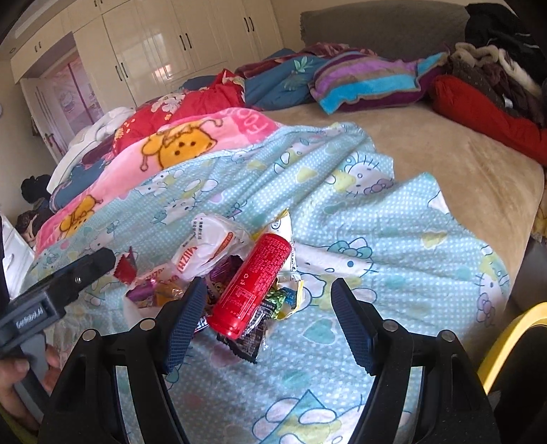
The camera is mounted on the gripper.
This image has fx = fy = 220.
**Question:** Find a red can and give the pixel.
**Answer:** (x=251, y=286)

**Question:** Along the viewing direction, how far away is the spot at (x=285, y=111)?
**Answer:** 26.5 in

**Question:** What's the distance to the striped pillow @ (x=370, y=83) from the camera position?
**Answer:** 19.2 in

